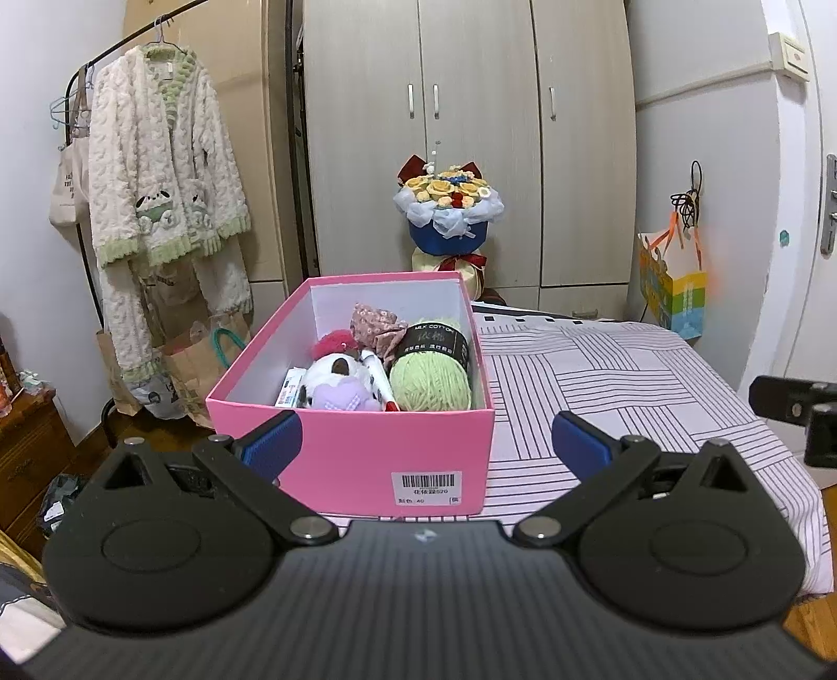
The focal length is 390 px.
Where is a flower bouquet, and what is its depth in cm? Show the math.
Location: (449, 208)
Edge pixels: (395, 202), (500, 214)
Size in pixels = sqrt((500 - 395)**2 + (214 - 202)**2) = 106 px
True size ~ 26.1 cm
Distance from the camera = focal length * true size / size in pixels = 390 * 26.1 / 106 = 96.0 cm
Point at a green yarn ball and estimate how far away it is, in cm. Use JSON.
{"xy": [428, 381], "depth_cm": 35.5}
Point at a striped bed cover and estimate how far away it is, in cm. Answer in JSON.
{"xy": [634, 378], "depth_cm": 45.8}
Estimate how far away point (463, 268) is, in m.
1.015
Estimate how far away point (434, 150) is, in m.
1.085
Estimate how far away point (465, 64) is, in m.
0.977
